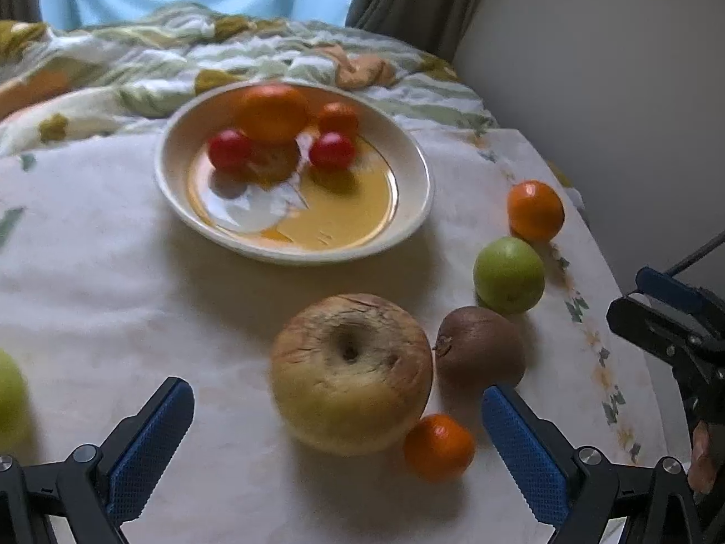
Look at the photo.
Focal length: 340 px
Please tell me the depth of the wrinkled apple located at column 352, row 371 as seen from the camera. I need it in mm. 126 millimeters.
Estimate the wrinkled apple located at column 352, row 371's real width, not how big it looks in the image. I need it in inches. 2.6 inches.
